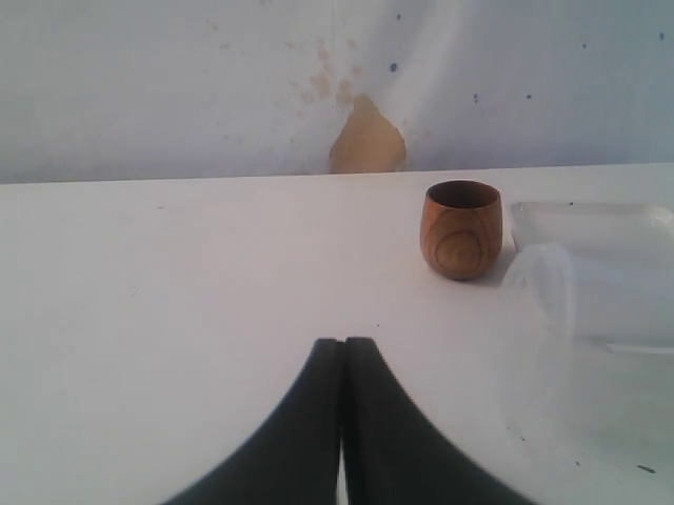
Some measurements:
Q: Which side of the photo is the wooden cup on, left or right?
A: right
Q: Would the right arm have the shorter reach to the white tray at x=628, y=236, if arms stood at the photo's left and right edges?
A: yes
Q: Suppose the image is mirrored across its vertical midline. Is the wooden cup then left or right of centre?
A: left
